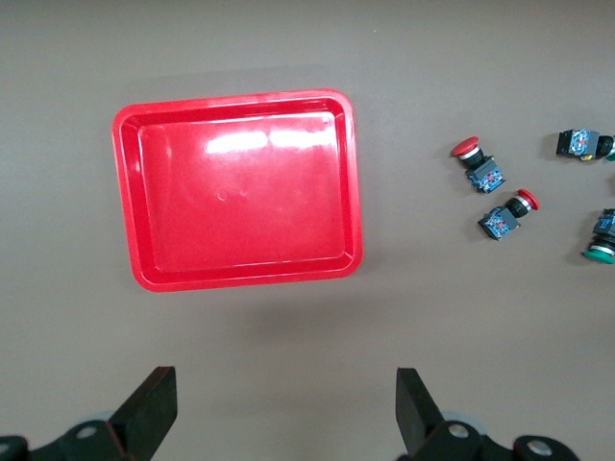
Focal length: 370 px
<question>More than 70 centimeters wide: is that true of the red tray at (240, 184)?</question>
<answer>Nope.</answer>
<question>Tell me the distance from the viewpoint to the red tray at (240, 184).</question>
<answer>Around 55 centimeters.</answer>
